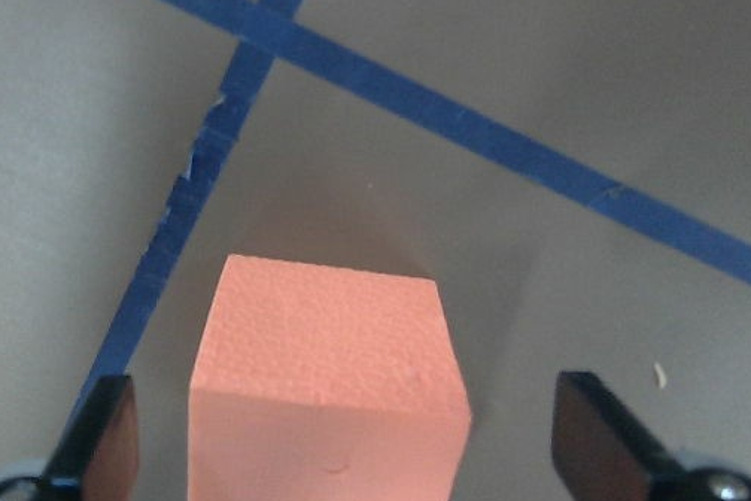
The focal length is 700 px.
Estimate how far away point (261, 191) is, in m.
0.191
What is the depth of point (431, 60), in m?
0.174
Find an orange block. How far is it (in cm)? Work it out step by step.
Pixel: (328, 433)
Edges: (190, 417), (467, 429)
Size in pixels = √((467 - 190)² + (429 - 417)²) = 277 px
Physical size ≈ 5.8 cm
Depth = focal length × physical size / size in pixels = 700 × 5.8 / 277 = 14.7 cm
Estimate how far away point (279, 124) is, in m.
0.183
